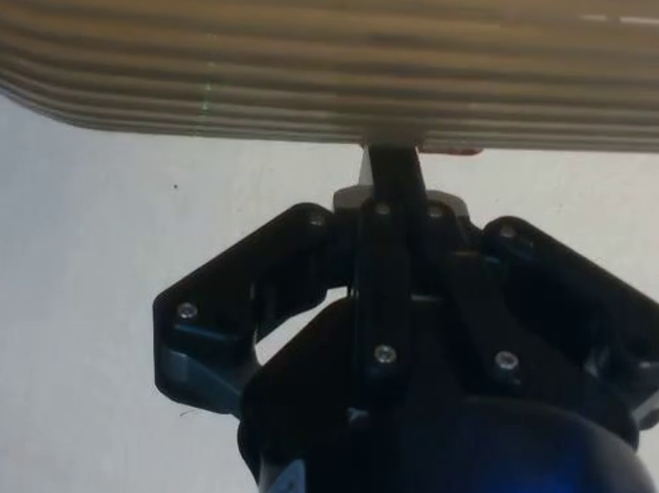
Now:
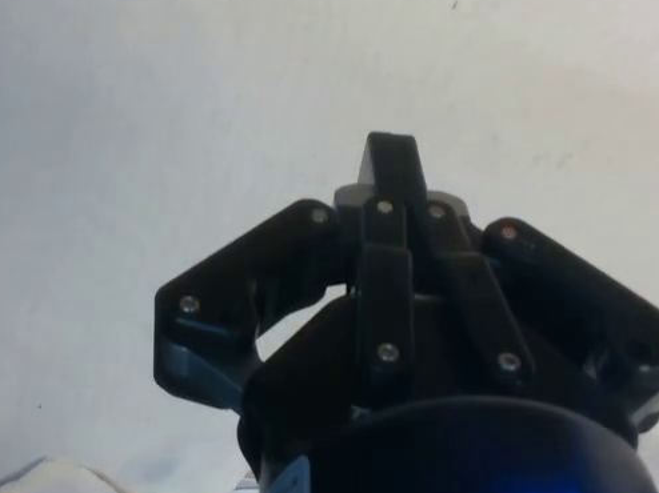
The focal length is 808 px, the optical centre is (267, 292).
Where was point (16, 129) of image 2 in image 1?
[1, 298]
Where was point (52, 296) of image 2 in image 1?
[41, 430]
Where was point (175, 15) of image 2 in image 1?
[131, 204]
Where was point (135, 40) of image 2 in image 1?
[99, 224]
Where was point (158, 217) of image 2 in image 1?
[130, 361]
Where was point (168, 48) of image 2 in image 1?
[128, 229]
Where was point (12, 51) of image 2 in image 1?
out of view
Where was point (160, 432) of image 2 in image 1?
out of view
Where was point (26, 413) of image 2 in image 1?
out of view
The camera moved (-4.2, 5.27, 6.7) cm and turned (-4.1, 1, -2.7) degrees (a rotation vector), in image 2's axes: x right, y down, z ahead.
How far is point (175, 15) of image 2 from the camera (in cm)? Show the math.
Same point in image 1: (131, 204)
Lens distortion: small
With the camera's turn undone = (131, 204) rotated by (4.1, -1, 2.7) degrees = (121, 138)
Shift in y = 138 - 15 = 123 px
Pixels from centre = 138 - 292 = -154 px
Depth = (focal length · move down - pixels from centre · move ahead) / shift = (808 · 5.27 - (-154) · 6.7) / 123 = (4258.16 - (-1031.8)) / 123 = 5289.96 / 123 = 43.0 cm
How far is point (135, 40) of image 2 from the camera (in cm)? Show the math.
Same point in image 1: (99, 224)
Lens distortion: small
With the camera's turn undone = (99, 224) rotated by (4.1, -1, 2.7) degrees = (87, 157)
Shift in y = 157 - 40 = 117 px
Pixels from centre = 157 - 292 = -135 px
Depth = (focal length · move down - pixels from centre · move ahead) / shift = (808 · 5.27 - (-135) · 6.7) / 117 = (4258.16 - (-904.5)) / 117 = 5162.66 / 117 = 44.1 cm
